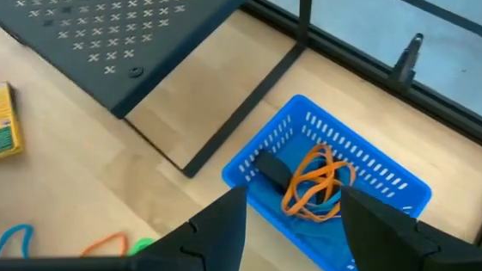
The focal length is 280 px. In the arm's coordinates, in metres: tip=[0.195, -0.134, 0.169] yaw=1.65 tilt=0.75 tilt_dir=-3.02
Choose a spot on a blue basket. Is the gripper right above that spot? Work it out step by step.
Blue basket: at (388, 182)
Spot straight below the gripper: (290, 234)
Offset right in the image: about 0.096 m
Offset up in the image: about 0.050 m
Image right, in the arm's axes = (cos(yaw), sin(yaw)) = (cos(1.65), sin(1.65)) = (-0.079, 0.997)
Image up, in the arm's axes = (-sin(yaw), cos(yaw)) = (-0.997, -0.079)
Move = offset right * image right + offset up * image up = 0.096 * (-0.079, 0.997) + 0.050 * (-0.997, -0.079) = (-0.057, 0.092) m
Target = tip + move = (0.195, -0.134) + (-0.057, 0.092) = (0.138, -0.042) m
Length of the move = sqrt((-0.057)^2 + 0.092^2) = 0.108 m
Lined up (within 0.02 m)? 0.108 >= 0.02, so no
